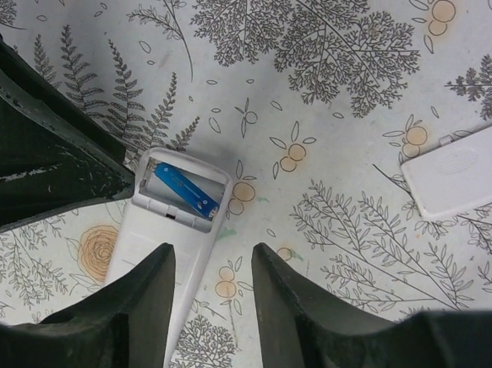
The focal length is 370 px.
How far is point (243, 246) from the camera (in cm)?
21.6
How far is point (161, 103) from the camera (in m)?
0.21
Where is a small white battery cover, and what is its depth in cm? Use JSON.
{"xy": [466, 173], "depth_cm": 18.0}
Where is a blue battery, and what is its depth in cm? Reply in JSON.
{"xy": [202, 202], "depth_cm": 20.0}
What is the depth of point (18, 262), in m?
0.25
